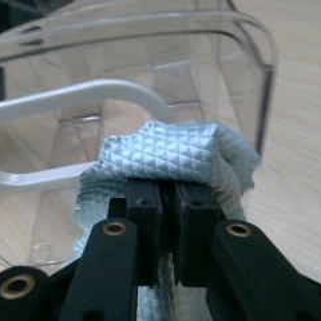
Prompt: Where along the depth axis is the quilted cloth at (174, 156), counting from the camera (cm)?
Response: roughly 8.8 centimetres

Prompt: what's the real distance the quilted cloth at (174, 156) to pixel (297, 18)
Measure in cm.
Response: roughly 37.4 centimetres

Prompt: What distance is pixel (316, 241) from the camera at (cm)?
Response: roughly 18.5 centimetres

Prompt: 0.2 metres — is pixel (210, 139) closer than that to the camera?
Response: yep

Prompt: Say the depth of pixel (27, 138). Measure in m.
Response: roughly 0.287 metres

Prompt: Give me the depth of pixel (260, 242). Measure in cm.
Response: roughly 6.7 centimetres

